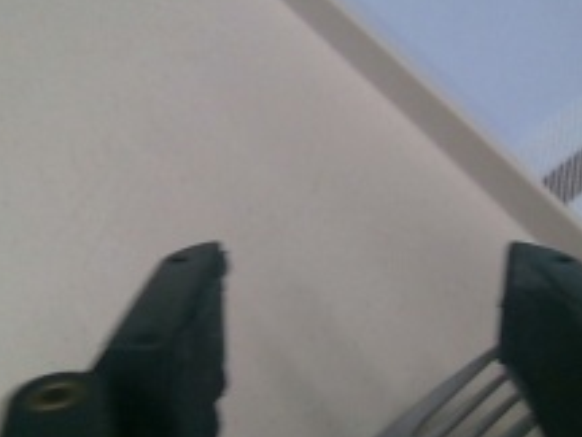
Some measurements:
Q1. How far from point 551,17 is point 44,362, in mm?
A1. 216 millimetres.

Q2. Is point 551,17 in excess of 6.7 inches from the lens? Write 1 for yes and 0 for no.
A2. 1

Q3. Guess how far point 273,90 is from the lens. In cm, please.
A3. 20.8 centimetres.

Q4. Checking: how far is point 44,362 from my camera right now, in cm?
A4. 16.2 centimetres.

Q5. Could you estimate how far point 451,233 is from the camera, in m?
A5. 0.180 metres.

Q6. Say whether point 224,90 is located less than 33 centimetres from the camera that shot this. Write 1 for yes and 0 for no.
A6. 1

